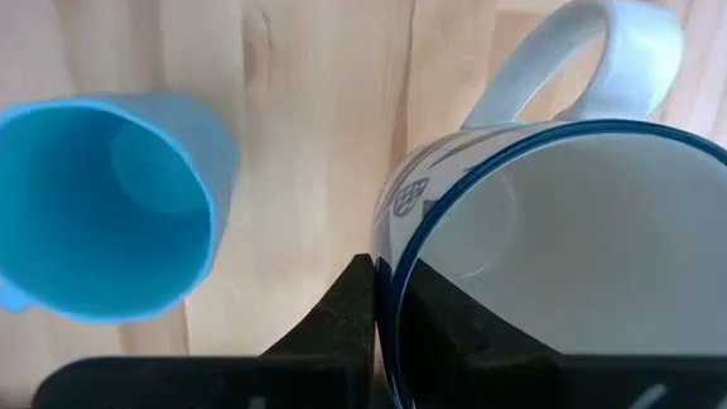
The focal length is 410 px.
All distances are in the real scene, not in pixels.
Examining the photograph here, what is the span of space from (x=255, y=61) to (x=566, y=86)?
18.5 centimetres

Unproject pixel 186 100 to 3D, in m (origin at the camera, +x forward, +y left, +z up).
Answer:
(0.211, 0.093, 0.055)

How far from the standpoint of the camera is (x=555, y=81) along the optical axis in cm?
25.1

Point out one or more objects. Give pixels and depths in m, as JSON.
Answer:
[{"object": "white blue-rimmed mug", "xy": [569, 222], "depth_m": 0.133}]

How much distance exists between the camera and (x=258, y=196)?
25.2cm

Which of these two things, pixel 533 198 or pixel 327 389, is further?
pixel 533 198

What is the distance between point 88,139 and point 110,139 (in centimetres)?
2.2

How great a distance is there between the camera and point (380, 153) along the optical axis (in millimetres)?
254

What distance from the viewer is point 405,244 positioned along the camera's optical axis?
0.08 metres

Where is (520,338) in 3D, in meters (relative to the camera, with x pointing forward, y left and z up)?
(0.064, -0.024, -0.021)

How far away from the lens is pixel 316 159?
0.820 feet

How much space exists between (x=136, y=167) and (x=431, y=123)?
177 millimetres

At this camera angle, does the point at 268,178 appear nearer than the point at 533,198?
No

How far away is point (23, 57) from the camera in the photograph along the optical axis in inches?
8.15

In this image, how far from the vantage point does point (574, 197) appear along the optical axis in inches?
5.07

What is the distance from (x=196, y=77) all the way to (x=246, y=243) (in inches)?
4.07

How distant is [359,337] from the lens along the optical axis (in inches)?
2.53

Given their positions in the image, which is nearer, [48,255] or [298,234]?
[48,255]
